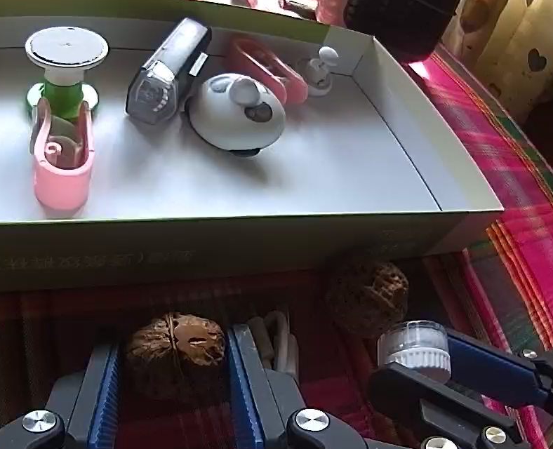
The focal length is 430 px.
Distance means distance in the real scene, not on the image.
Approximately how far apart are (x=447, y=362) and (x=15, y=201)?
0.161 metres

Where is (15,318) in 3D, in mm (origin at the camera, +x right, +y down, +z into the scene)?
(-77, 29, 110)

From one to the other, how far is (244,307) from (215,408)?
38mm

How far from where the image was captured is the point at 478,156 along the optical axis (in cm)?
30.8

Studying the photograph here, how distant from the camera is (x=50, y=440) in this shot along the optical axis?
0.065 meters

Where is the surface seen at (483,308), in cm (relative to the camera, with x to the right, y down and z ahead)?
(10.9, 4.2, 20.4)

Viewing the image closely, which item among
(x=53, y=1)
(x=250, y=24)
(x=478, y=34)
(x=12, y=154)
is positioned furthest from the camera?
(x=478, y=34)

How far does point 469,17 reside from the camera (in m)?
0.472

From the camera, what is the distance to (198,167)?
177 millimetres

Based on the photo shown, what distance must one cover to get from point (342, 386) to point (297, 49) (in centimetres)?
19.6

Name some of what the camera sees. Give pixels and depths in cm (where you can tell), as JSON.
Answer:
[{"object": "walnut", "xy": [177, 365], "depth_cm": 10.0}, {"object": "green box", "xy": [174, 253], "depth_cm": 12.3}, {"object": "white cable", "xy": [279, 344]}]

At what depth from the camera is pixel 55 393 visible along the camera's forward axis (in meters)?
0.080

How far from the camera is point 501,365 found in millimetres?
140

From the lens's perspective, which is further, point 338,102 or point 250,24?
point 338,102

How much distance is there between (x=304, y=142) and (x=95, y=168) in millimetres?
106

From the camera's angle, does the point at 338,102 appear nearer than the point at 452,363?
No

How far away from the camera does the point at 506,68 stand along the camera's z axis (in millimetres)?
822

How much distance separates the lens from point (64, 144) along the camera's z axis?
0.458 feet
